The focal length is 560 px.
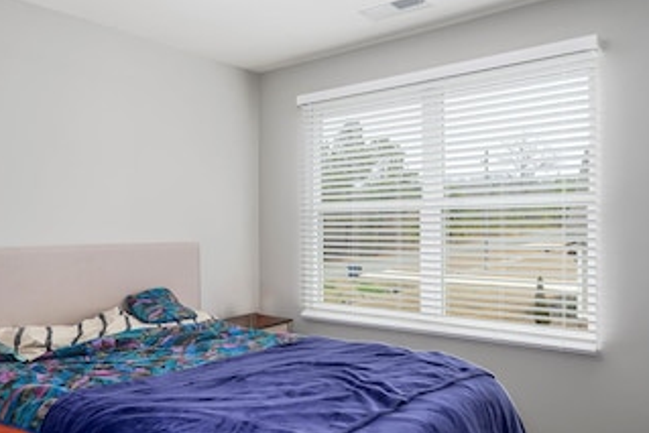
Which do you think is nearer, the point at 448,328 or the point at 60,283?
the point at 60,283

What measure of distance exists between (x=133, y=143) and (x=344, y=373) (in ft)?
6.95

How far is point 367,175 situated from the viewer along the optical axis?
13.0ft

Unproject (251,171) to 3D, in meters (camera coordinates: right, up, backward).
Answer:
(-0.61, 0.35, -4.43)

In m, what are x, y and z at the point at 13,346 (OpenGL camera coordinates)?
(-1.46, -0.61, -2.41)

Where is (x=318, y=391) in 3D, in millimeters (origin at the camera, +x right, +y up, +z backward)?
(-35, -648, -2056)

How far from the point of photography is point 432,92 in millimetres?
3674

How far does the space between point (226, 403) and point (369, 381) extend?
0.59m

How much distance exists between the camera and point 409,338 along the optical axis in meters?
3.74

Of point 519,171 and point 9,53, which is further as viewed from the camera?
point 519,171

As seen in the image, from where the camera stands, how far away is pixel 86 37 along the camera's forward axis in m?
3.22

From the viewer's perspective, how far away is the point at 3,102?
110 inches

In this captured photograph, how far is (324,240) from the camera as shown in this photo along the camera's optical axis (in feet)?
13.8

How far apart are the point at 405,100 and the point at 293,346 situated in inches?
72.2

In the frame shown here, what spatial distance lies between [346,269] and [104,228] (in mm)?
1722

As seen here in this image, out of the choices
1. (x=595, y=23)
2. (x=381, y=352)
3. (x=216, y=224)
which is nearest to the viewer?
(x=381, y=352)

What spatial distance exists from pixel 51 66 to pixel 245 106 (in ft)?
5.34

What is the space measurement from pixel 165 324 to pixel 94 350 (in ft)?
1.81

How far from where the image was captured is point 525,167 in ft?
11.0

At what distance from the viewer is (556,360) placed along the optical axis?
3264 millimetres

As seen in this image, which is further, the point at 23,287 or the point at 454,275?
the point at 454,275

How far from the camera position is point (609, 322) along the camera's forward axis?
3.13 m

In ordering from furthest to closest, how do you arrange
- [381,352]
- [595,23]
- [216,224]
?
1. [216,224]
2. [595,23]
3. [381,352]
